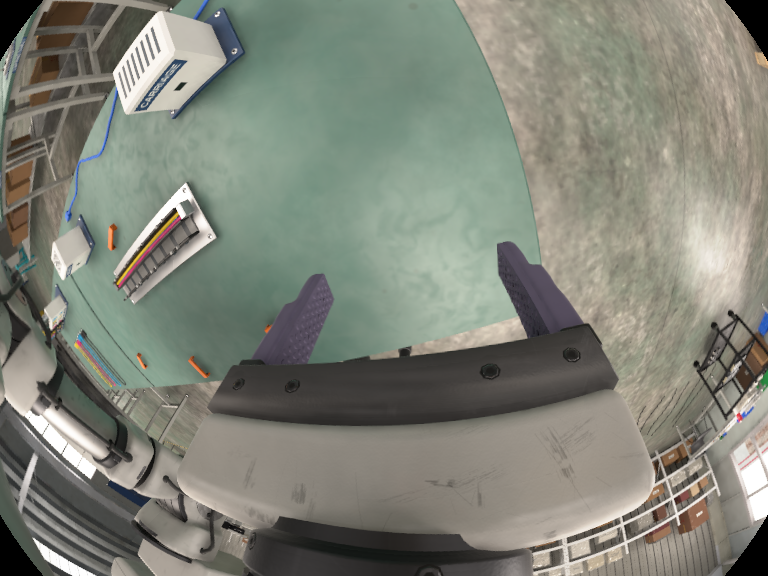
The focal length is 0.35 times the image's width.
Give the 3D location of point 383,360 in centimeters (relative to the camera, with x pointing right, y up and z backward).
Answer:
(0.0, -1.9, -6.7)

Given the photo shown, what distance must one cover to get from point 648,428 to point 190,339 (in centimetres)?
492.5

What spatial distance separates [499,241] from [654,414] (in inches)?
161.75

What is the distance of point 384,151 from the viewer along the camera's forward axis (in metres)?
0.24

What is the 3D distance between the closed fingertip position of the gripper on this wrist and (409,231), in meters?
0.14

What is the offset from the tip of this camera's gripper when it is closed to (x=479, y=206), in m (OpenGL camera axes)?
(0.084, 0.076, -0.108)

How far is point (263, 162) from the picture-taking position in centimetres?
25.4

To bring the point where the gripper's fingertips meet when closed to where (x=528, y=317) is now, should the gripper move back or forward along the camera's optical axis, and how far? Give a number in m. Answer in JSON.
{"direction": "back", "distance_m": 0.057}

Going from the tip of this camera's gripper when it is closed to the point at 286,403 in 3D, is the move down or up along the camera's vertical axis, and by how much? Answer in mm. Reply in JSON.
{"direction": "down", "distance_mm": 38}

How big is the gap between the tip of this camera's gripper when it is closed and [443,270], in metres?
0.16

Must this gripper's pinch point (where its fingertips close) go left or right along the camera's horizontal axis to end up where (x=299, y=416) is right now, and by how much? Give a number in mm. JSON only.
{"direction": "left", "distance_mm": 35}

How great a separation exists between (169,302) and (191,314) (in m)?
0.06

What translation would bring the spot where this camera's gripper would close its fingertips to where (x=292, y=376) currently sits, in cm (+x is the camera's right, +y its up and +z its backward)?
(-4.1, -3.3, 8.2)

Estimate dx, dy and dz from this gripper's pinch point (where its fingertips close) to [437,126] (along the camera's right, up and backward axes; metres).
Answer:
(0.036, 0.145, -0.069)

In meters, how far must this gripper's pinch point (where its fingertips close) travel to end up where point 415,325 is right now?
0.21

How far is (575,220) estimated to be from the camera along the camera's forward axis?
39.19 inches

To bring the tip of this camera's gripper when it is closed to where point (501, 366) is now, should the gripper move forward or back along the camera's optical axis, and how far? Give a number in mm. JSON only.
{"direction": "back", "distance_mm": 96}

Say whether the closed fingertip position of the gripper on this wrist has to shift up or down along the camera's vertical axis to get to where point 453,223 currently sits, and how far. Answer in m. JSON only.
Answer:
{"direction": "up", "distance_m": 0.060}

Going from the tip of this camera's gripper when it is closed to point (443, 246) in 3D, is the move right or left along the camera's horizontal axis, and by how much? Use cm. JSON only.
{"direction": "right", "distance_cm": 5.0}

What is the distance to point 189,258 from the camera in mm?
326
